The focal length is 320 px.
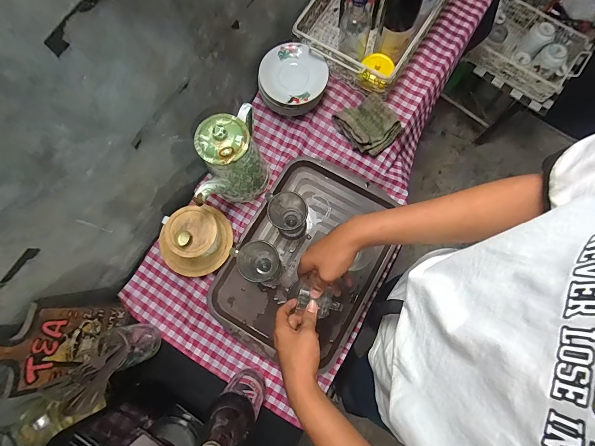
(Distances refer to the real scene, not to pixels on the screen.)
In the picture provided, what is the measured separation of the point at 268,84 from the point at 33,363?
66.2 centimetres

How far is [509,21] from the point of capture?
1208 mm

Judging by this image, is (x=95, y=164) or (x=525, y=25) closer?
(x=95, y=164)

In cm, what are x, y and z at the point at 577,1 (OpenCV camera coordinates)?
(101.3, -80.2, 114.2)

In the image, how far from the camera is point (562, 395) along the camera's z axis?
192mm

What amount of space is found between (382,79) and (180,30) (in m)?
0.413

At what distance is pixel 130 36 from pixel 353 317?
0.617 m

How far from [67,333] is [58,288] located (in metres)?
0.084

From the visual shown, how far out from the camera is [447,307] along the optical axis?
341 millimetres

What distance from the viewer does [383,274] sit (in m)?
0.696

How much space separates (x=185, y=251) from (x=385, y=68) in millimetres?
587

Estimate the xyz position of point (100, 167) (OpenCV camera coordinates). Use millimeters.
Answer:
(-298, -84, 477)

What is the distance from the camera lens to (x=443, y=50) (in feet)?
2.537

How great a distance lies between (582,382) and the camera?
0.602 feet

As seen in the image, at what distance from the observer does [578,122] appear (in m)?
1.468

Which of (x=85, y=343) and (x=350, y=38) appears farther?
(x=350, y=38)

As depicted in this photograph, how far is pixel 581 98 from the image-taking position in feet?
4.455

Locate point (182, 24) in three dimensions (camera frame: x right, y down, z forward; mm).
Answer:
(-171, -296, 471)

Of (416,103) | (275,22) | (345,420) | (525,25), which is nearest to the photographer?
(345,420)

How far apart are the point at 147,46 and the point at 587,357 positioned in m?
0.556

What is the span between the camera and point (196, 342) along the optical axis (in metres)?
0.677

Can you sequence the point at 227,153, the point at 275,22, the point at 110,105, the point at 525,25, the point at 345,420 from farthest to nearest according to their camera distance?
the point at 525,25 > the point at 275,22 > the point at 227,153 > the point at 110,105 > the point at 345,420

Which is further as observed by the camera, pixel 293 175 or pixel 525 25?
pixel 525 25
